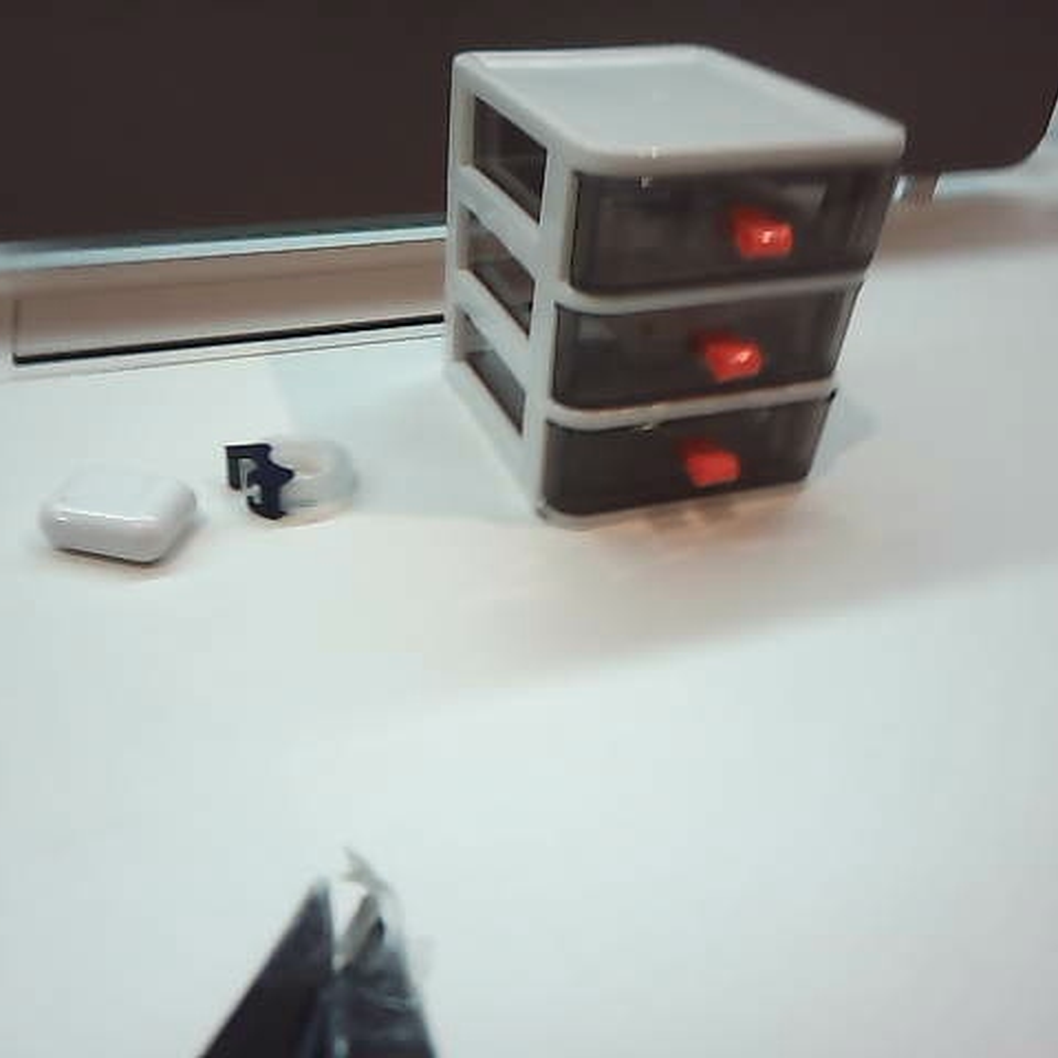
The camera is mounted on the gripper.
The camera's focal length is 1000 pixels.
- To reach the drawer seen at (x=602, y=472), does the dark clip need to go left or right, judging by the image?
- Right
- Could you check if the drawer seen at (x=602, y=472) is to the left or right of the small white rounded case seen at (x=126, y=516) in this image?
- Right
